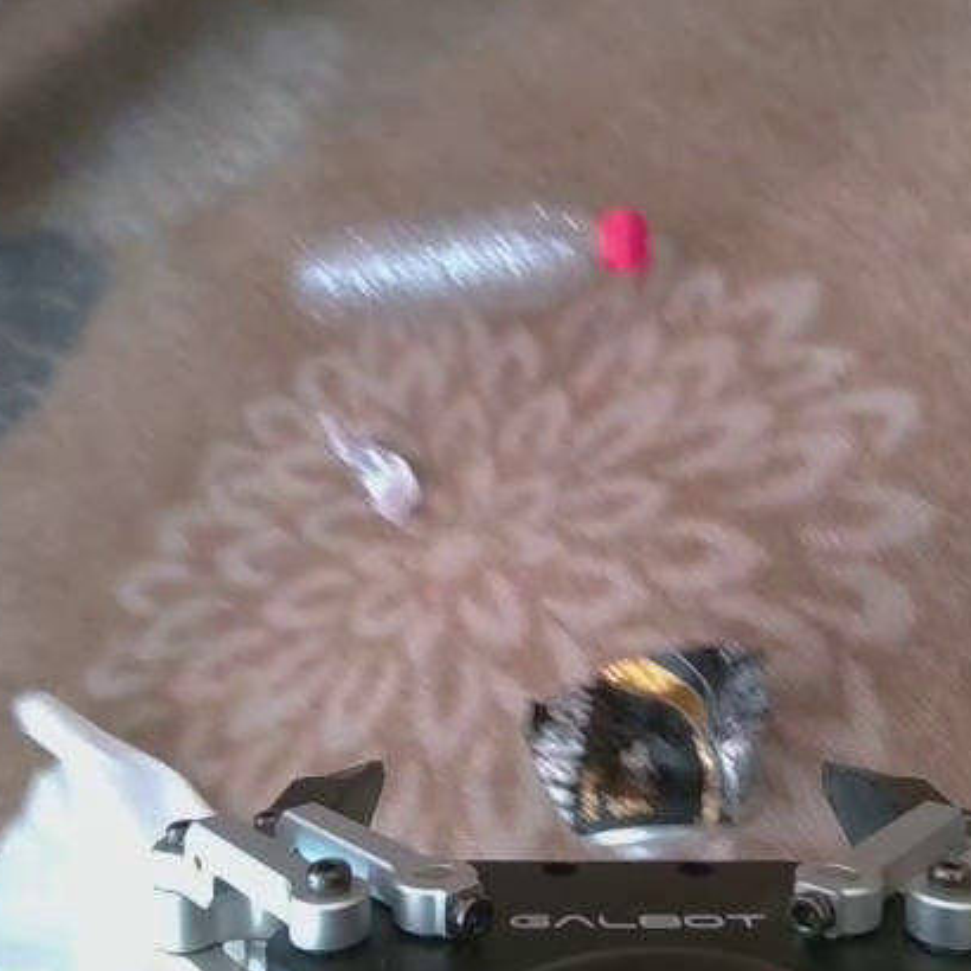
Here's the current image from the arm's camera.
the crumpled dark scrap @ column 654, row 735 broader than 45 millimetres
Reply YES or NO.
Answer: YES
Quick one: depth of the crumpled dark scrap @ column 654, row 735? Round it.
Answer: Approx. 33 centimetres
